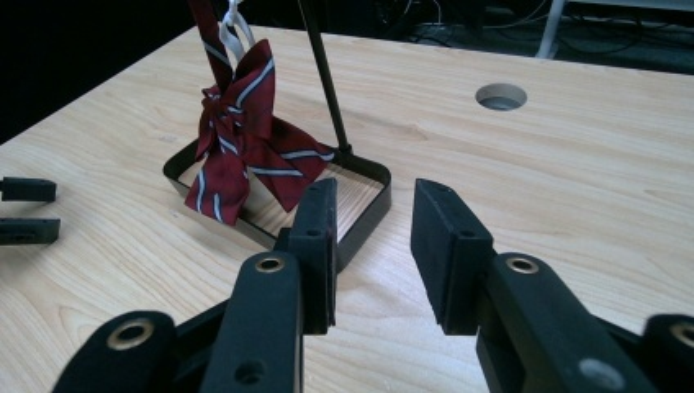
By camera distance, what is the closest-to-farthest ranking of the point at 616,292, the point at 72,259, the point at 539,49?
the point at 616,292, the point at 72,259, the point at 539,49

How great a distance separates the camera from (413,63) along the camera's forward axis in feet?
1.437

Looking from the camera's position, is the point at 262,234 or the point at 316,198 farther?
the point at 262,234

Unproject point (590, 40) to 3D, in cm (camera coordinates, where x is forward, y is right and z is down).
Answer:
(155.9, 107.7, -69.0)

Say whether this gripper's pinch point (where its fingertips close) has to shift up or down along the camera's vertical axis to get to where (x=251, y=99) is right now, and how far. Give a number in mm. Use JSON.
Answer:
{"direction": "up", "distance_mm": 65}

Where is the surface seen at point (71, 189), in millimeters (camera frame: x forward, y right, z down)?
(378, -295, -8)

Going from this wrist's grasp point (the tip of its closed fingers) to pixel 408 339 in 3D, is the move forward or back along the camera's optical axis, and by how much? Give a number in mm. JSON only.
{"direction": "forward", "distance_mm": 108}

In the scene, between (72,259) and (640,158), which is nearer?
(640,158)

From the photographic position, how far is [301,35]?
1.777 feet

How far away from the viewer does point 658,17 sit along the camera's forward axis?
151.6 cm

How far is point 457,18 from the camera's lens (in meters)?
1.746

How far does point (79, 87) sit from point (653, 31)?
2.090 metres

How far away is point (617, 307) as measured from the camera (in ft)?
0.701

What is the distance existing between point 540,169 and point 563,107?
9.2 cm

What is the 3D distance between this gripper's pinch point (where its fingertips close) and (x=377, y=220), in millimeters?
164

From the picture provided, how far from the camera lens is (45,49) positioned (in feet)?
2.152

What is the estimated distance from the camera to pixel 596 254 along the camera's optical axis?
0.237m

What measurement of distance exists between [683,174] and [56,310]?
0.495 m

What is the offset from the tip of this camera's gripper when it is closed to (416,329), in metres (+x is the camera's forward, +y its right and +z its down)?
(0.111, 0.035, 0.078)

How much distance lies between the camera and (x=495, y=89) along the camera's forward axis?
1.262ft

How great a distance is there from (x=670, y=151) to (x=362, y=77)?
303mm

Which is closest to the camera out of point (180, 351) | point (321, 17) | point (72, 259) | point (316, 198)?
point (180, 351)

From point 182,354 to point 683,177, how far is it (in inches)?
13.84

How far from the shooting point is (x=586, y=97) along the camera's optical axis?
34.4 cm

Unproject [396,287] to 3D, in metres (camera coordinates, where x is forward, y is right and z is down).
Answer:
(0.244, 0.035, 0.063)

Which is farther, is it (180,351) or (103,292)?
(103,292)

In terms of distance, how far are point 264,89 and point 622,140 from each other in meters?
0.299
